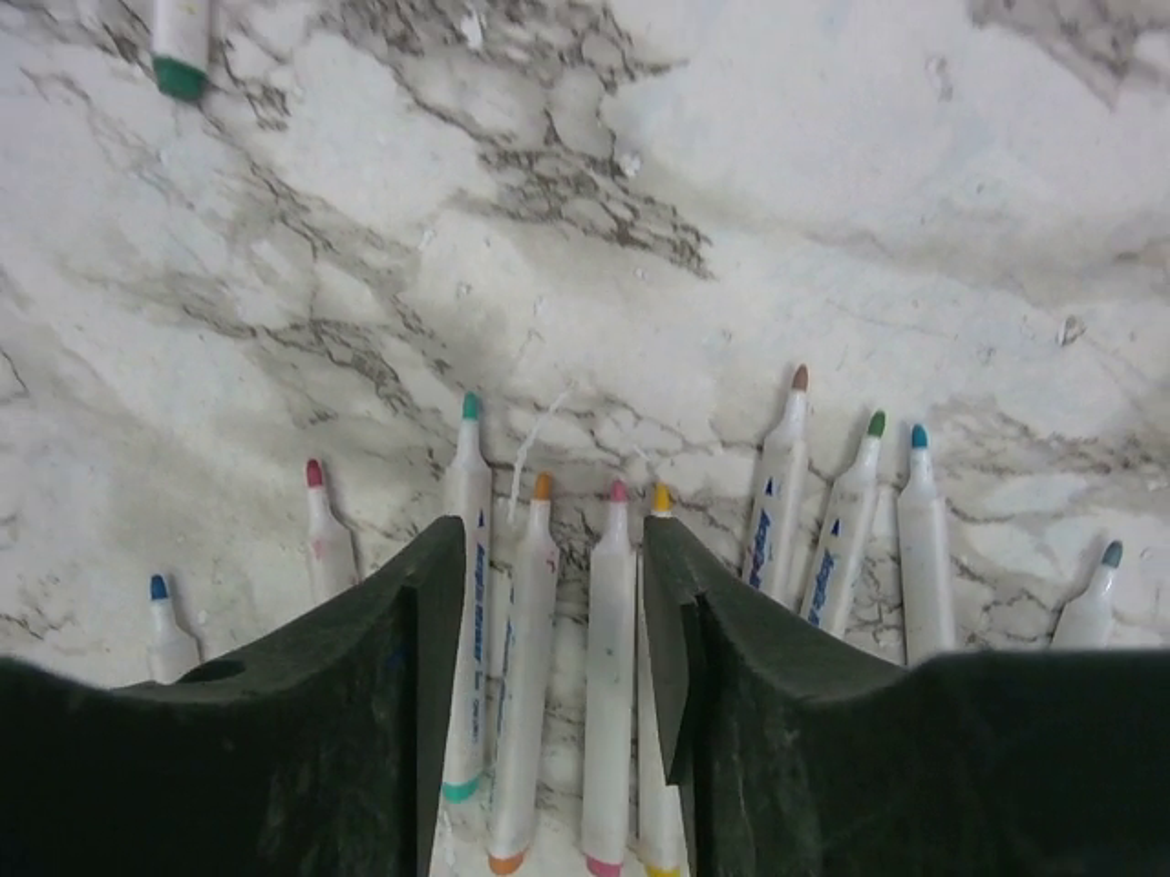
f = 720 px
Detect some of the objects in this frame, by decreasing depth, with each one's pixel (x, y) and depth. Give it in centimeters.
- blue marker: [1084, 622], 20.0 cm
- pink marker: [611, 671], 20.0 cm
- green marker: [470, 404], 19.5 cm
- blue marker: [922, 516], 19.5 cm
- pink marker: [331, 558], 19.4 cm
- orange marker: [527, 662], 19.4 cm
- blue marker: [838, 556], 19.3 cm
- blue marker: [766, 565], 19.3 cm
- green marker: [181, 28], 18.3 cm

